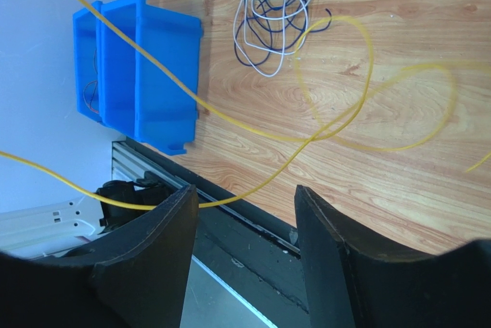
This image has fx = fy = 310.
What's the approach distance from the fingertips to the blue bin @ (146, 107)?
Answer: 10.7 inches
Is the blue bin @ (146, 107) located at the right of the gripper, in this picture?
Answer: No
